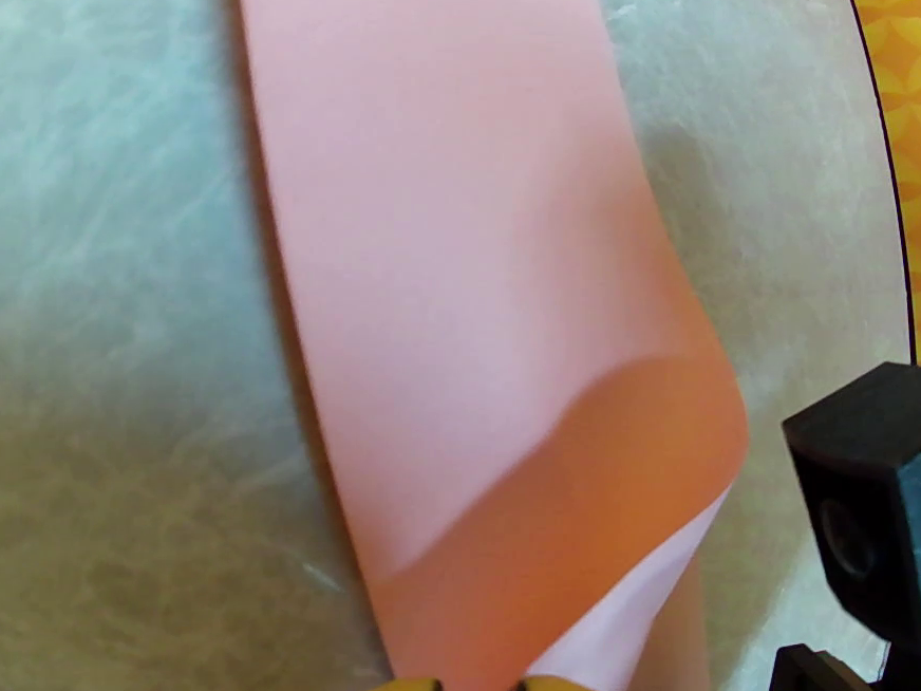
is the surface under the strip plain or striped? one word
Plain
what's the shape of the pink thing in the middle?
Long flat strip, curled at one end
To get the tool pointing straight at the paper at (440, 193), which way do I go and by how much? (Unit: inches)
0.2 in to the right and 2.1 in up.
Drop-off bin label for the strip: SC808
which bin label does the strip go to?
The strip goes to the bin labelled SC808.
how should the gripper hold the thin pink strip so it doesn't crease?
Gently, with light pressure
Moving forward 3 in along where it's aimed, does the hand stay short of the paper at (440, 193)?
no
